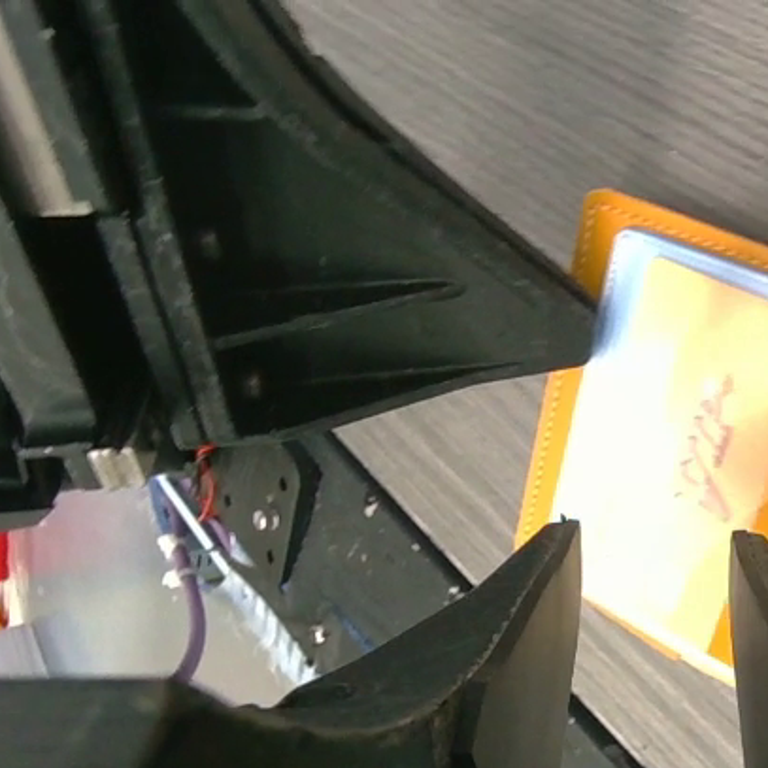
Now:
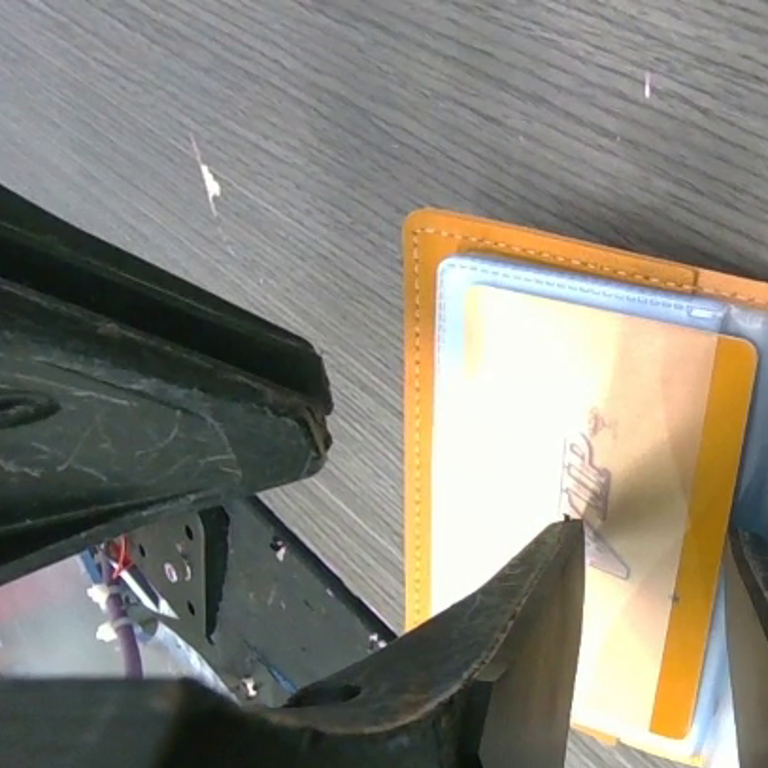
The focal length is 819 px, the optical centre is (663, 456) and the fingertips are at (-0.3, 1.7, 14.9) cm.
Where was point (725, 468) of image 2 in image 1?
out of view
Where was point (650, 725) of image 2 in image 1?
[708, 648]
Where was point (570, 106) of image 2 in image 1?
[722, 131]
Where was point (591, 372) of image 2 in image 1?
[722, 348]
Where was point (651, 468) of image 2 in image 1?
[763, 432]
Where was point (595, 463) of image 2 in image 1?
[721, 419]
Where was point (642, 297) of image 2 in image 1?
out of view
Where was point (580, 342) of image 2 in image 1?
[712, 316]
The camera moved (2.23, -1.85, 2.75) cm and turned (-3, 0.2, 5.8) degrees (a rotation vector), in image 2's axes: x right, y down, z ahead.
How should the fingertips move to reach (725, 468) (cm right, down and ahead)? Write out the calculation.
Match in image 1: out of view, so can't triangulate
Estimated depth ≈ 14.3 cm
Right of the camera = (x - centre x) · depth / focal length = (725 - 663) · 14.3 / 819 = 1.1 cm
Down from the camera = (y - centre y) · depth / focal length = (468 - 456) · 14.3 / 819 = 0.2 cm
From the fingertips = (right, down, depth) - fingertips = (1.1, 0.2, 14.3) - (-0.3, 1.7, 14.9) = (1.4, -1.5, -0.6) cm
Between the fingers? maybe
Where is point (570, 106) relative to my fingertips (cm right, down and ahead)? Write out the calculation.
Match in image 1: (722, 131)
Lens distortion: small
Corrected for the turn = (722, 131) rotated by (3, -0.2, -5.8) degrees = (684, 76)
Parallax in x = 684 - 570 = 114 px
Pixels from centre = 684 - 663 = 21 px
Depth = (focal length · move right - pixels from centre · move ahead) / parallax = (819 · 2.23 - 21 · 2.75) / 114 = (1826.37 - 57.75) / 114 = 1768.62 / 114 = 15.5 cm
Right of the camera = (x - centre x) · depth / focal length = (570 - 663) · 15.5 / 819 = -1.8 cm
Down from the camera = (y - centre y) · depth / focal length = (106 - 456) · 15.5 / 819 = -6.6 cm
From the fingertips = (right, down, depth) - fingertips = (-1.8, -6.6, 15.5) - (-0.3, 1.7, 14.9) = (-1.5, -8.3, 0.6) cm
Between the fingers? no
